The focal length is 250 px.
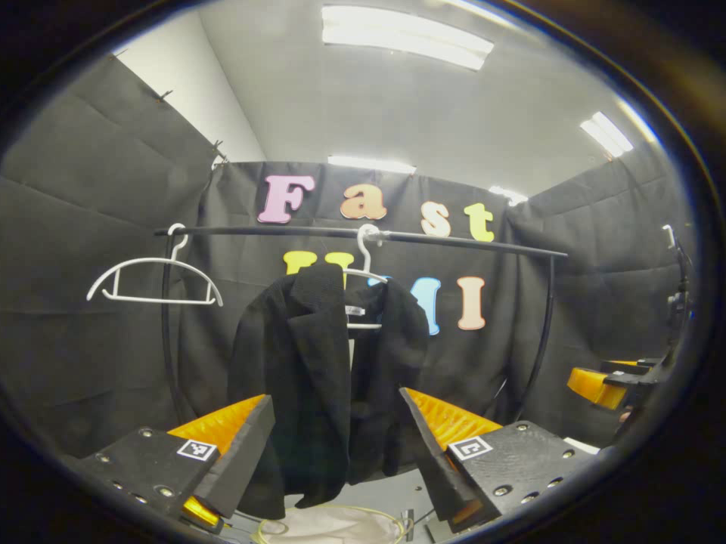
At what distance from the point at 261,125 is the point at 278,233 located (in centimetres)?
279.2

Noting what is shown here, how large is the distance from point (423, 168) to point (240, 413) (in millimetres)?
3363

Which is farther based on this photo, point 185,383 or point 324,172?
point 324,172

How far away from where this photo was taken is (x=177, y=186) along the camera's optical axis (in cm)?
95.2

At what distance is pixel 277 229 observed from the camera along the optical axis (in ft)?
1.456

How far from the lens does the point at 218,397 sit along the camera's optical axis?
832mm

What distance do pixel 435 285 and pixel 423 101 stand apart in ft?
7.124

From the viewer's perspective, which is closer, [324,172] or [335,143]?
[324,172]

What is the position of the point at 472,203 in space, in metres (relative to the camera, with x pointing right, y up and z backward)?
(0.723, 0.501, -1.407)

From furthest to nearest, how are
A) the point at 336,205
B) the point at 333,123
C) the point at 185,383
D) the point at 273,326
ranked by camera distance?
the point at 333,123, the point at 336,205, the point at 185,383, the point at 273,326

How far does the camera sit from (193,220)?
111.3cm

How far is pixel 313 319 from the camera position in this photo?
29.0 centimetres

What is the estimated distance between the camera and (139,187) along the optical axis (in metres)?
0.665

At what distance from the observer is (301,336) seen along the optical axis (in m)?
0.281

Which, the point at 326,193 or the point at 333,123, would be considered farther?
the point at 333,123

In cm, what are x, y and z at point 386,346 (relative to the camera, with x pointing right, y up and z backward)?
(4.5, -15.4, -42.1)

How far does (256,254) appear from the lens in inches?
44.06

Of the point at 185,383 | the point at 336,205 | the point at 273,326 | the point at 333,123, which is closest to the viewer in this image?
the point at 273,326

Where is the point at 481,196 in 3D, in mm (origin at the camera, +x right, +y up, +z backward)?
(814, 570, -1424)

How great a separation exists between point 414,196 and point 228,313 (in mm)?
1257

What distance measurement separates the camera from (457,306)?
3.841 ft

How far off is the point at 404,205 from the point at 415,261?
0.398 meters

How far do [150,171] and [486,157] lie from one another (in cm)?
326.1
